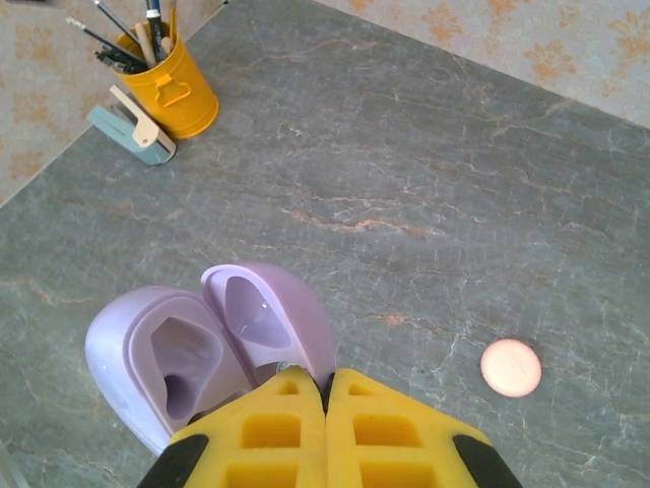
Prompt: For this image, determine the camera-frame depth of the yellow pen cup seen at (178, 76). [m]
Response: 0.48m or so.

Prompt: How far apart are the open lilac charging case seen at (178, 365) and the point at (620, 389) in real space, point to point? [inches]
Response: I get 16in.

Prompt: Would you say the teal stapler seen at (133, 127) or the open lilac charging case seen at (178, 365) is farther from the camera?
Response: My answer is the teal stapler.

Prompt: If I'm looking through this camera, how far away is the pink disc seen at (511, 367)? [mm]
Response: That's 345mm.

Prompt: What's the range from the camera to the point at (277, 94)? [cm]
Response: Its depth is about 56cm.

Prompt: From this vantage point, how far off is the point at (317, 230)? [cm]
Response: About 46cm from the camera.

